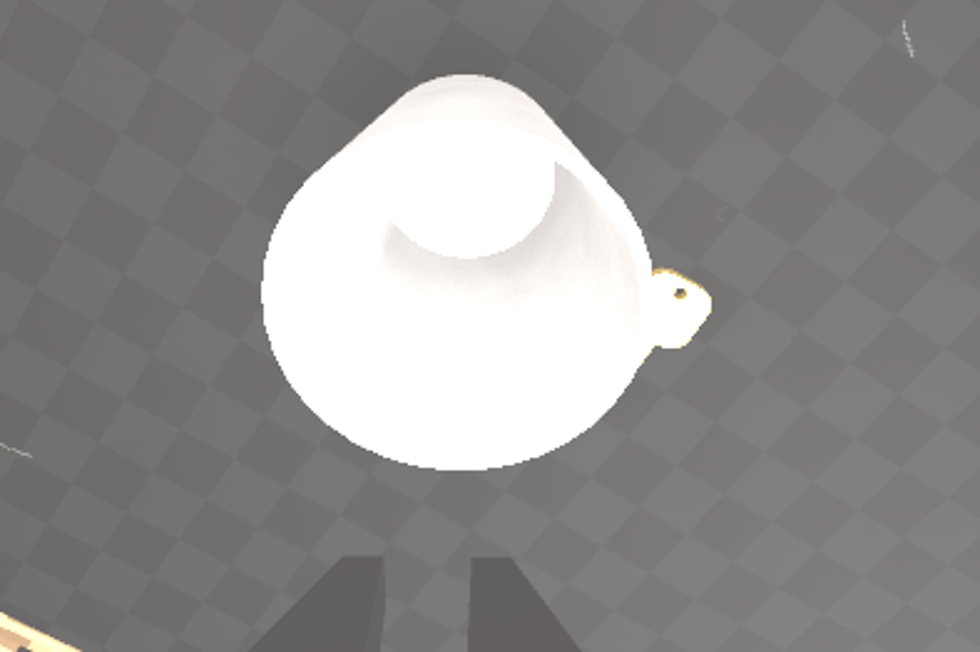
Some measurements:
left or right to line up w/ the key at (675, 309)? Pretty sure it's right.
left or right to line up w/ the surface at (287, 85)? Pretty sure it's left.
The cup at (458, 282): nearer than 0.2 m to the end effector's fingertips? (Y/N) Y
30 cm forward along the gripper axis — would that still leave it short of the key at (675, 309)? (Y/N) N
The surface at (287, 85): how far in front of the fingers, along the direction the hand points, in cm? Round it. Roughly 17 cm.
